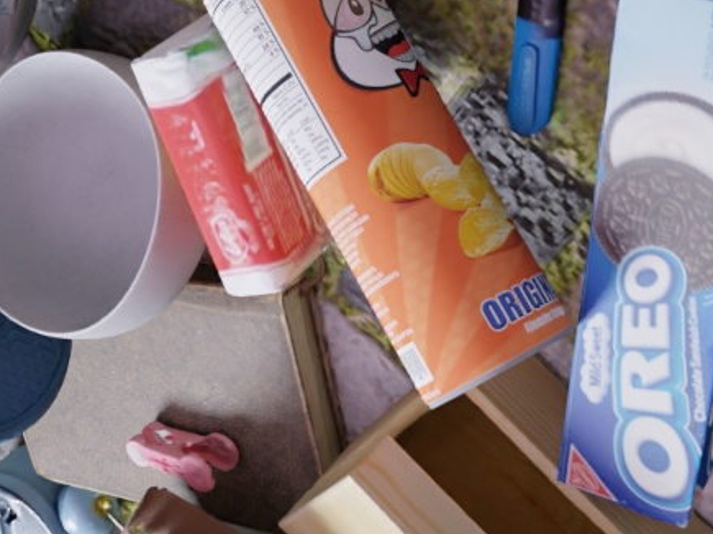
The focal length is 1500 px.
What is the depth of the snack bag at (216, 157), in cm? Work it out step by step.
Edges: (163, 41), (288, 289)
True size ≈ 11.8 cm
Size in pixels = √((288 - 163)² + (289 - 41)²) = 278 px
Distance from the camera = focal length · true size / size in pixels = 1500 · 11.8 / 278 = 63.7 cm
